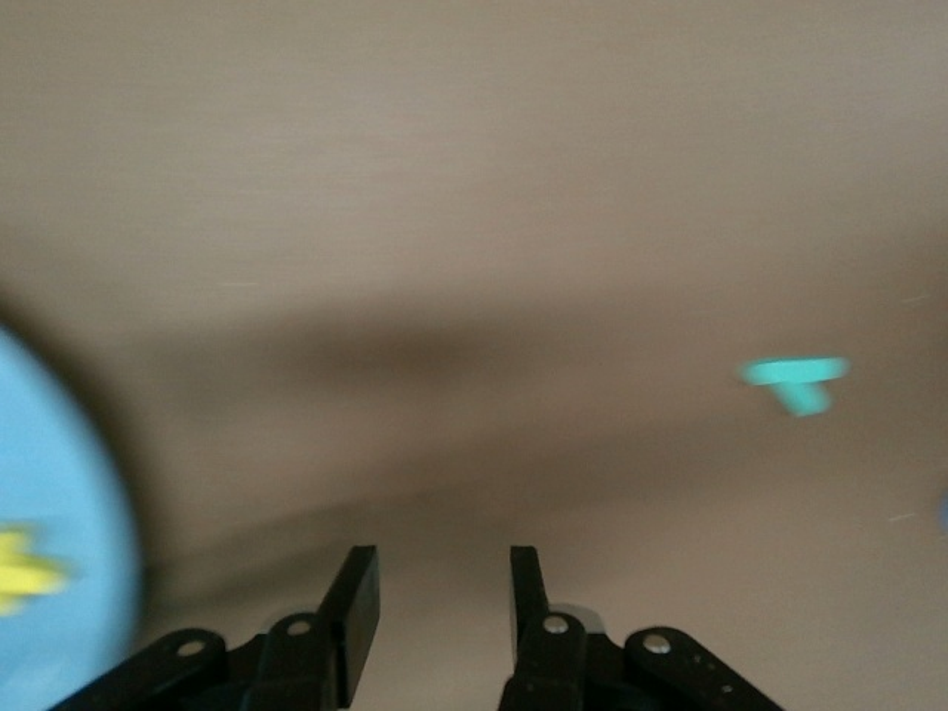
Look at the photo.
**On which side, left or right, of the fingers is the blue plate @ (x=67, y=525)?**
I'd say left.

